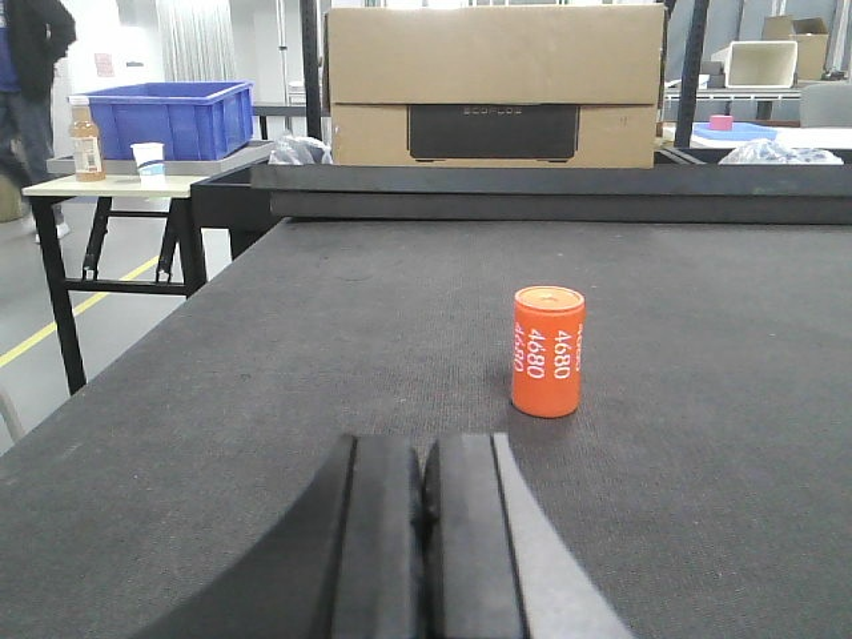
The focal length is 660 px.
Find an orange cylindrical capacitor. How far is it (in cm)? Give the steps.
Pixel: (549, 312)
Edge pixels: (546, 417), (550, 286)
Size in pixels = √((550 − 546)² + (417 − 286)²) = 131 px
Physical size ≈ 8.6 cm
Distance from the camera = focal length × physical size ÷ size in pixels = 660 × 8.6 ÷ 131 = 43.3 cm
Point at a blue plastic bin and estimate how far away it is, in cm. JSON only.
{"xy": [200, 119], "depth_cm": 148.7}
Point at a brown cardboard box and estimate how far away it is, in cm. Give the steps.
Pixel: (551, 85)
Edge pixels: (329, 89), (658, 85)
Size in pixels = √((658 − 329)² + (89 − 85)²) = 329 px
Physical size ≈ 45.3 cm
Distance from the camera = focal length × physical size ÷ size in pixels = 660 × 45.3 ÷ 329 = 90.9 cm
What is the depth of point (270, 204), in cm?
95.7
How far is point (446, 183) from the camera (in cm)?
92.4
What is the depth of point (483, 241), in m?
0.853
